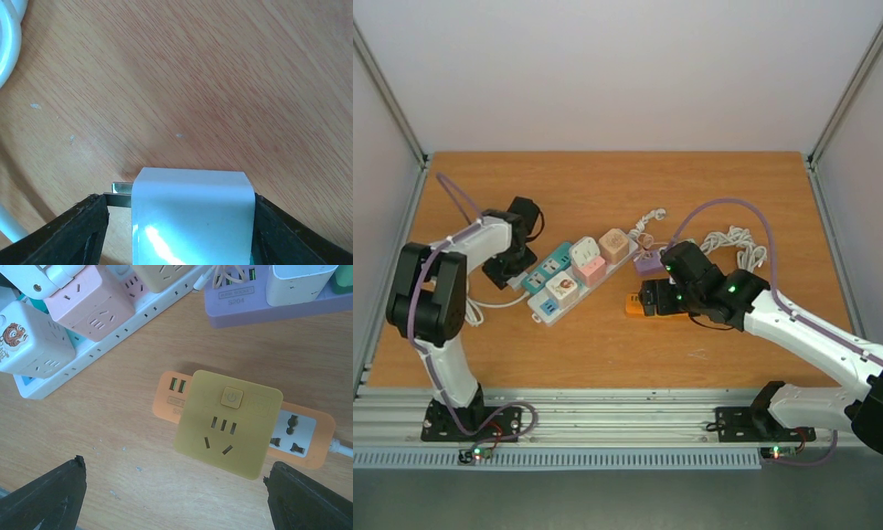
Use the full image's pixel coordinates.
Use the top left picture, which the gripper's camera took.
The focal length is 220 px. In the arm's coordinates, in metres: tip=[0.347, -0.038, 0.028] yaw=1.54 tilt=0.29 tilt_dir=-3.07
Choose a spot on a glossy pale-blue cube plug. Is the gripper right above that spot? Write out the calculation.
Glossy pale-blue cube plug: pixel (193, 215)
Where the gripper would land: (176, 207)
Gap right in the picture ≈ 0.007 m
Gap up in the picture ≈ 0.003 m
Picture right, in the arm's axes = (cos(yaw), sin(yaw)) = (cos(1.54), sin(1.54)) = (0.031, 1.000)
Picture up, in the arm's axes = (-sin(yaw), cos(yaw)) = (-1.000, 0.031)
Move = gap right × picture right + gap up × picture up = 0.007 × (0.031, 1.000) + 0.003 × (-1.000, 0.031) = (-0.003, 0.007) m
Goal = tip + move = (0.347, -0.038) + (-0.003, 0.007) = (0.344, -0.031) m
Distance to move = √((-0.003)² + 0.007²) = 0.008 m
Lined up (within 0.02 m)? 0.008 < 0.02, so yes
